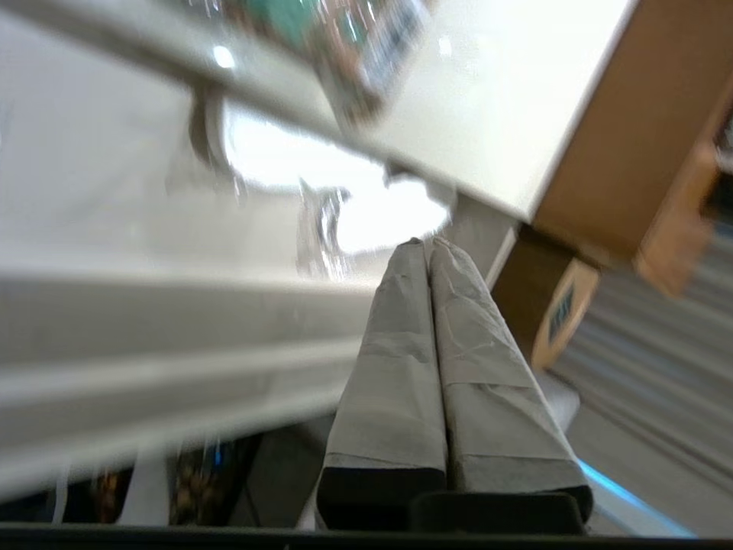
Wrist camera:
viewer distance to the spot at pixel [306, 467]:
1.227 m.
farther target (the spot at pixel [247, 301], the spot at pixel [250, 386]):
The spot at pixel [247, 301].
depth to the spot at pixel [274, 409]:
0.421 m.
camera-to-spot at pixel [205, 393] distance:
0.398 m.
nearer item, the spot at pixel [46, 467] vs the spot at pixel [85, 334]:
The spot at pixel [46, 467].
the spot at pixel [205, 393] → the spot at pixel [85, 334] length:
0.103 m.
